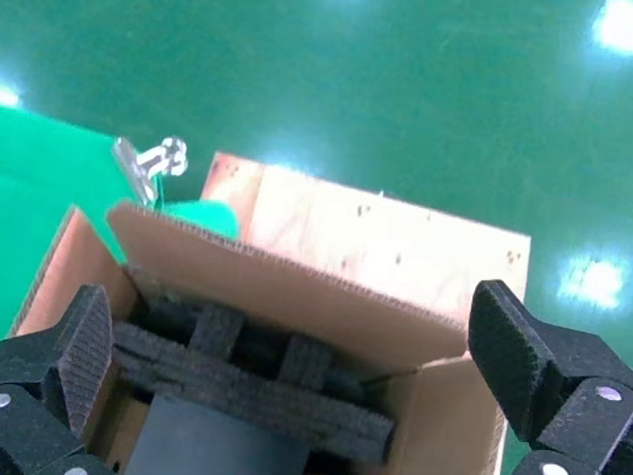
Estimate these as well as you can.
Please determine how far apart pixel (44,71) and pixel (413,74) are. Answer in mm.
Best guess: 352 millimeters.
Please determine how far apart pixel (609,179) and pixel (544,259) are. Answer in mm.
Best guess: 107 millimeters.
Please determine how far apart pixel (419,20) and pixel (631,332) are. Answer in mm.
Best guess: 352 millimeters.
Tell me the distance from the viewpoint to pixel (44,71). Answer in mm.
524 millimeters, roughly.
